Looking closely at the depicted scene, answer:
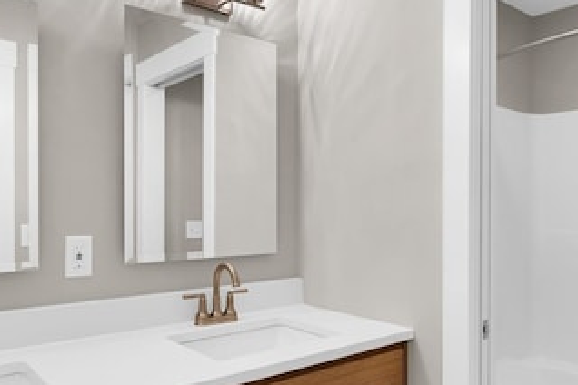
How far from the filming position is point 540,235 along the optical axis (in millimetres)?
2808

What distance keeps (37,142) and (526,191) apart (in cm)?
237

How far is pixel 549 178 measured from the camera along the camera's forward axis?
2789 millimetres

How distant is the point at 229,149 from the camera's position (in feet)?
6.33

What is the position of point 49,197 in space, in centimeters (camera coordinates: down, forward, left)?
(2, 155, 70)

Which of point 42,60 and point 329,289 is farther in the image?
point 329,289

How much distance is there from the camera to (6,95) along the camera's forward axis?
1.48 m

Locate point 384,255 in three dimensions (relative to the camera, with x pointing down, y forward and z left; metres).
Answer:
(0.21, 1.79, -0.32)

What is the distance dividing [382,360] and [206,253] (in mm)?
702

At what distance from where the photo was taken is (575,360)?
2.65 metres

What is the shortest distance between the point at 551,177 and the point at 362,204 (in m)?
1.44

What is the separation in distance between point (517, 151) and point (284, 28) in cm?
144

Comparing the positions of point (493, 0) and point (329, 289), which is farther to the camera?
point (329, 289)

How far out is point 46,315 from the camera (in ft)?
4.94

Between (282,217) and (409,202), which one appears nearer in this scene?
(409,202)

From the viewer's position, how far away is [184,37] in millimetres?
1822

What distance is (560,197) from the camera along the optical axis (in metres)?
2.75

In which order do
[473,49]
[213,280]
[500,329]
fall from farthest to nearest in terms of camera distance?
[500,329] > [213,280] > [473,49]

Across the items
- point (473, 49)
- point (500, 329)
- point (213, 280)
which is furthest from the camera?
point (500, 329)

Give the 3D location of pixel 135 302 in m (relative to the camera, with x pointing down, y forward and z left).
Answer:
(0.35, 1.68, 0.49)

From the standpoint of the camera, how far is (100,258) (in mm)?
1640

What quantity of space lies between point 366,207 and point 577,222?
1.45 meters

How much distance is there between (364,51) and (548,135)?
144 cm
